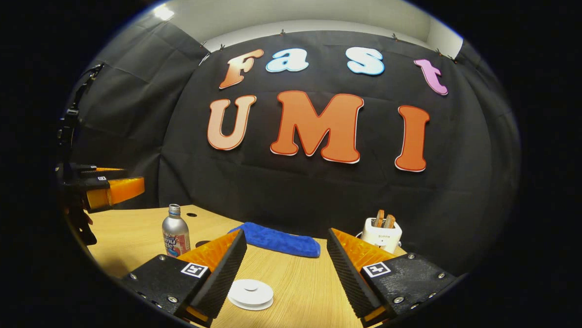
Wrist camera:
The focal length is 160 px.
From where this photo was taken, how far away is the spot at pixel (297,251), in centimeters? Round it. It's 49 centimeters away.
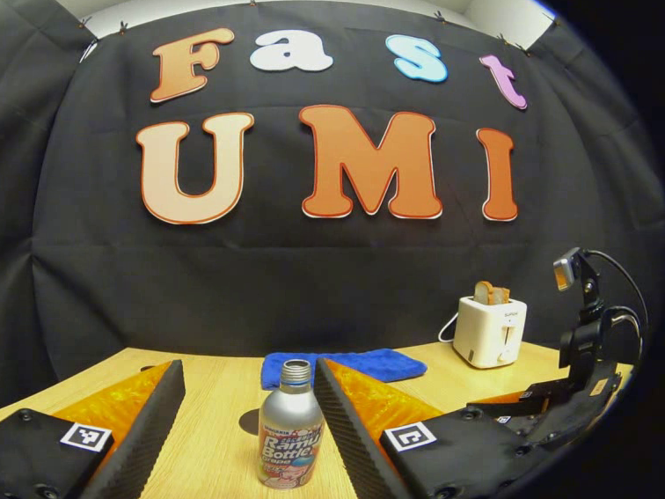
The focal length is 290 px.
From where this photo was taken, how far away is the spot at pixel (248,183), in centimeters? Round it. It's 55 centimeters away.
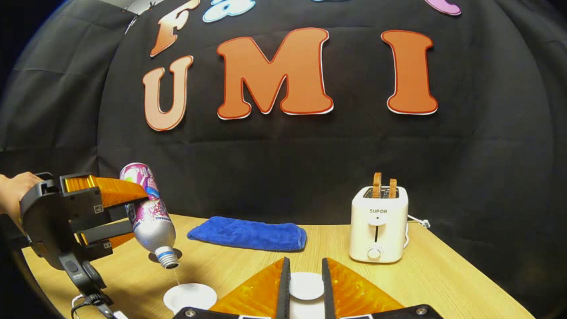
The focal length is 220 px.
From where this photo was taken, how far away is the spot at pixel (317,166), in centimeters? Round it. It's 64 centimeters away.
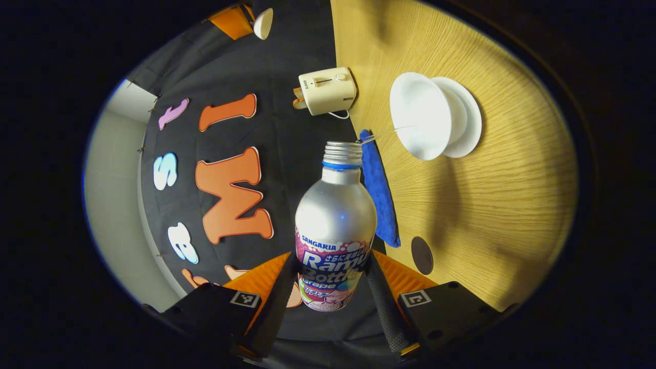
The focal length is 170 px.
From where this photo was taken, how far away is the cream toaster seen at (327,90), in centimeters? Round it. It's 37 centimeters away.
